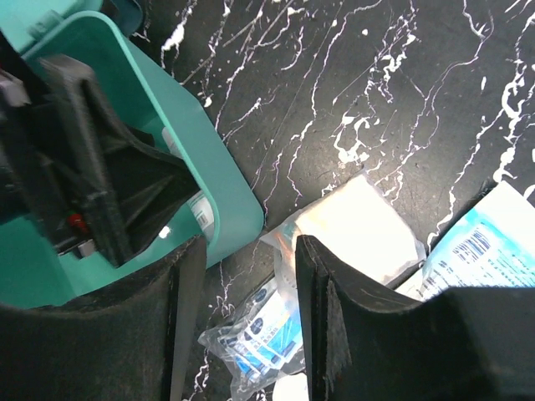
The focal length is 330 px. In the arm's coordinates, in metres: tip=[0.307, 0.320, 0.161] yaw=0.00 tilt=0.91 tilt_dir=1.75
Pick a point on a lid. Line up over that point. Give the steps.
Lid: at (27, 20)
Where the gripper would land: (287, 225)
Error right in the image: about -0.141 m
Error up in the image: about 0.126 m
Image right, in the arm's axes = (cos(yaw), sin(yaw)) = (cos(0.00), sin(0.00)) = (1.000, 0.000)
Image up, in the arm's axes = (-sin(yaw), cos(yaw)) = (0.000, 1.000)
Move = error right * image right + error up * image up = -0.141 * (1.000, 0.000) + 0.126 * (0.000, 1.000) = (-0.141, 0.126) m
Goal = tip + move = (0.307, 0.320) + (-0.141, 0.126) = (0.166, 0.446) m
Distance to move = sqrt((-0.141)^2 + 0.126^2) = 0.189 m
Lined up to begin with (within 0.02 m)? 0.189 >= 0.02, so no
